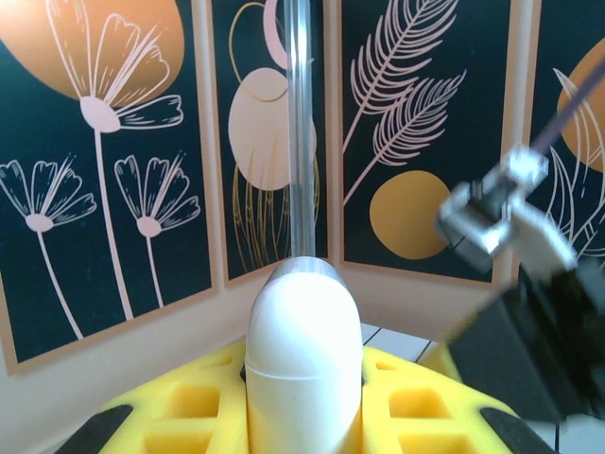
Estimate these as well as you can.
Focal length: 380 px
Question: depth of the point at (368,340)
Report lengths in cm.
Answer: 70.4 cm

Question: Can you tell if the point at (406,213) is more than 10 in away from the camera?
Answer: yes

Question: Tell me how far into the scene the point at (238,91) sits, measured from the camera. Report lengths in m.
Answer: 0.705 m

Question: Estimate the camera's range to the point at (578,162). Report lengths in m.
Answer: 0.582 m

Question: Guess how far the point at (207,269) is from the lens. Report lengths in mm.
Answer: 681 mm

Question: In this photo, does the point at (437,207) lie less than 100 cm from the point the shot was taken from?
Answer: yes

